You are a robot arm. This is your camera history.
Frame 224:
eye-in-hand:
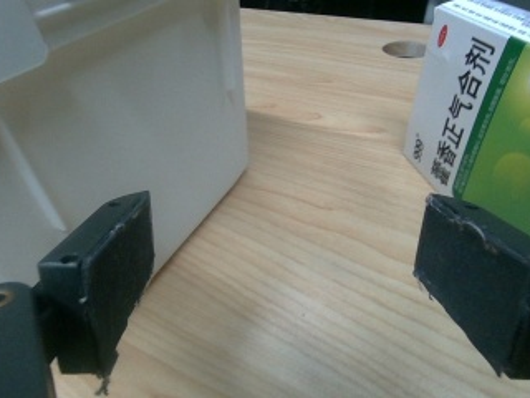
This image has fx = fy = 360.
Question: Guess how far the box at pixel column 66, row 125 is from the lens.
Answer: 4.1 inches.

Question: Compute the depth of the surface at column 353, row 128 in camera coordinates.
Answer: 10.7 inches.

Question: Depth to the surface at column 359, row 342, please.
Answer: 6.0 inches.

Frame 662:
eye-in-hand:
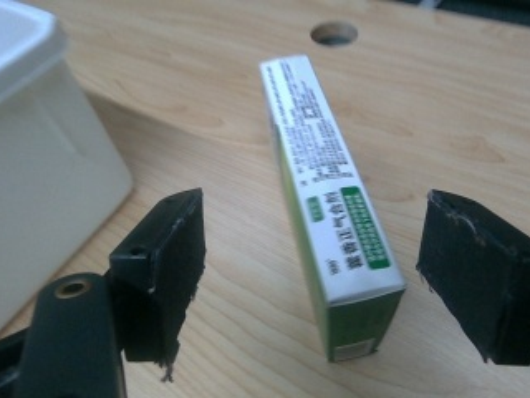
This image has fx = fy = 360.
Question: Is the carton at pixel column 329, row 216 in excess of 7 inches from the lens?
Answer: No.

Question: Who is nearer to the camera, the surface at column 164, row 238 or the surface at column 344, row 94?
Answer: The surface at column 164, row 238.

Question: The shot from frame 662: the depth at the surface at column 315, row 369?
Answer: 7.5 inches.

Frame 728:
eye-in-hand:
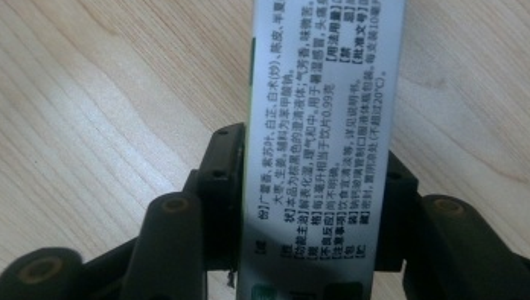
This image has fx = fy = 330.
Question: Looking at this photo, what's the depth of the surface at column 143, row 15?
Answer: 5.6 inches.

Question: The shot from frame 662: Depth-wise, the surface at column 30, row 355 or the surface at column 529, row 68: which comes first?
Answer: The surface at column 30, row 355.

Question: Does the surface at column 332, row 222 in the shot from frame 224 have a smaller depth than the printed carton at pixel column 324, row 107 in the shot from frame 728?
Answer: No.

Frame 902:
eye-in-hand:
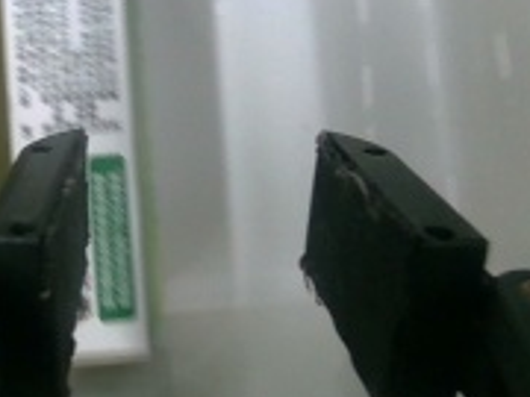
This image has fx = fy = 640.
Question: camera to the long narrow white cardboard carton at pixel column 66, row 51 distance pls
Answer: 5.2 inches.

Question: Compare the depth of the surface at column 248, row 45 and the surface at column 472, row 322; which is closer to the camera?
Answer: The surface at column 472, row 322.

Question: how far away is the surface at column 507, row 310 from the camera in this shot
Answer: 2.9 inches.

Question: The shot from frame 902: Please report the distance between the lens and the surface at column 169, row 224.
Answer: 9.3 inches.

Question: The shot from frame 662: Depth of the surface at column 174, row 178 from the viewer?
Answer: 11.1 inches.

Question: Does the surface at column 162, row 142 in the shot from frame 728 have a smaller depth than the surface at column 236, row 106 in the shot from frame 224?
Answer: Yes.

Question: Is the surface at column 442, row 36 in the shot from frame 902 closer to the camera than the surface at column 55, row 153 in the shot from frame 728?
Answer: No.

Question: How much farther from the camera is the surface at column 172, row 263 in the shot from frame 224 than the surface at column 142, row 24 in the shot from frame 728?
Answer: 1.6 inches.

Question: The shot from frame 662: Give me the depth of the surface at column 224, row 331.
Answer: 8.2 inches.

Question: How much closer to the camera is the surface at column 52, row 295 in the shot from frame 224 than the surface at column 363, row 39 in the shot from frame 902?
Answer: 7.2 inches.

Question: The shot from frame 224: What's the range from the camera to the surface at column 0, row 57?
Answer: 3.1 inches.

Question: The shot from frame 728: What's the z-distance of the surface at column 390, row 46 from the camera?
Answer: 2.5 inches.

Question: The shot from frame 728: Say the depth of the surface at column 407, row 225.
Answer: 3.1 inches.

